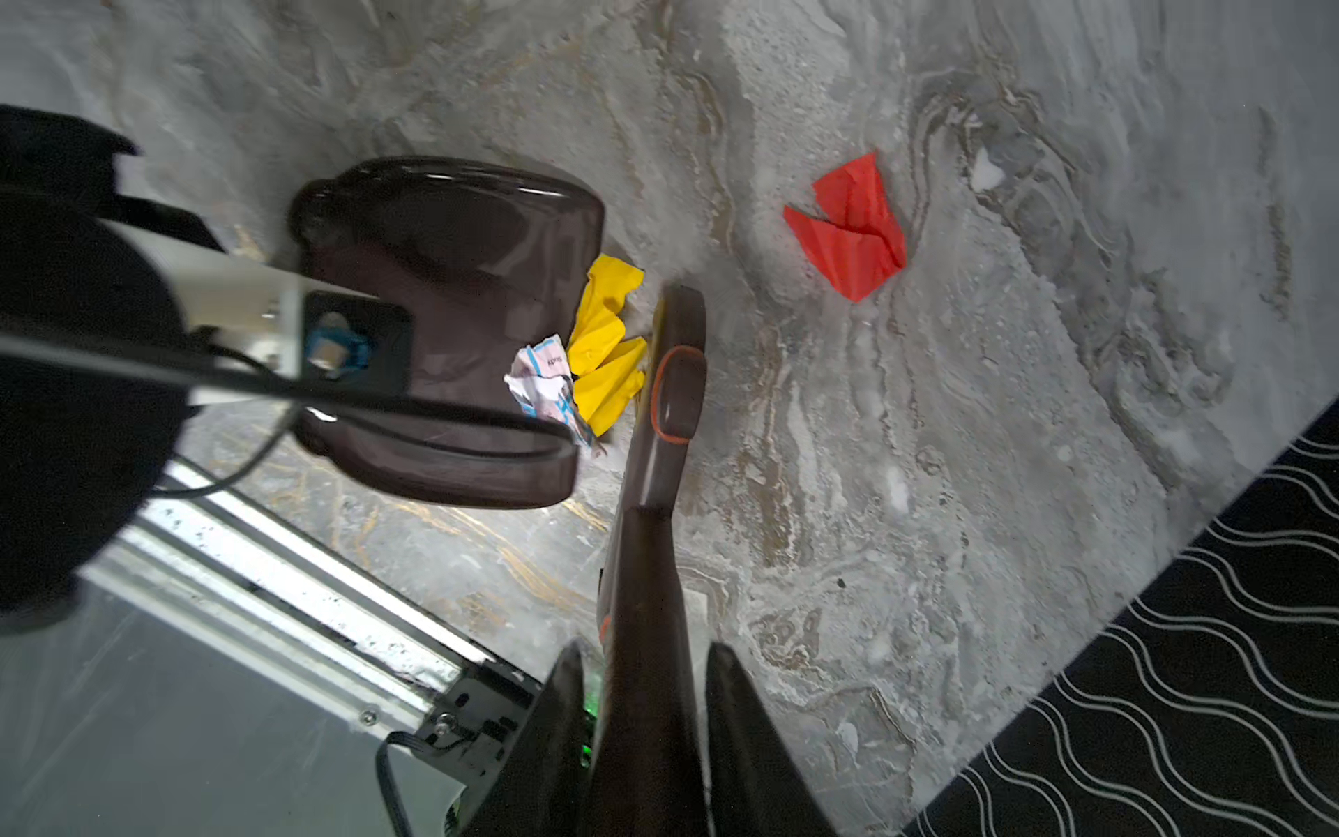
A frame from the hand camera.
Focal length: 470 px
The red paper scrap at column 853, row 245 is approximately 4.8 centimetres in width.
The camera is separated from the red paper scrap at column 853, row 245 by 24.3 centimetres.
